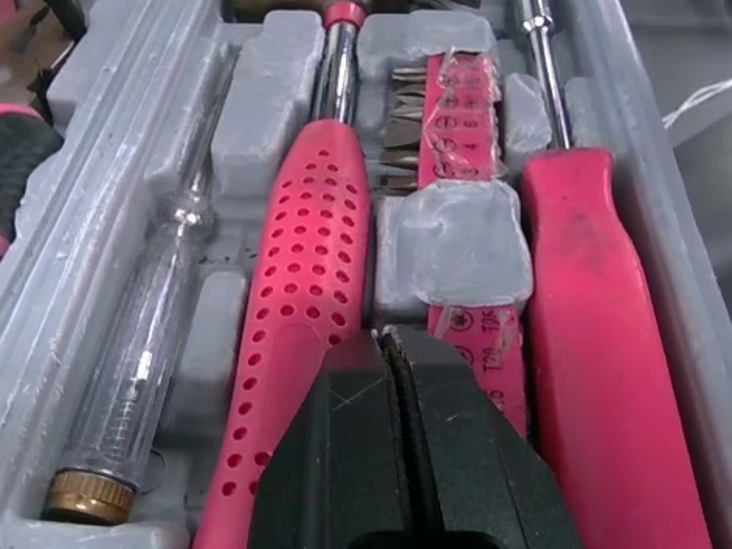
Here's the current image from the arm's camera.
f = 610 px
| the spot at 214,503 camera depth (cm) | 8.7 |
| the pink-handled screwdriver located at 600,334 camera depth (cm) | 10.2 |
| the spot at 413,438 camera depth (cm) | 6.6 |
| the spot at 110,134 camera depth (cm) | 13.2 |
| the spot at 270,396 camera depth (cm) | 9.7 |
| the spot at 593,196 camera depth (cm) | 12.2 |
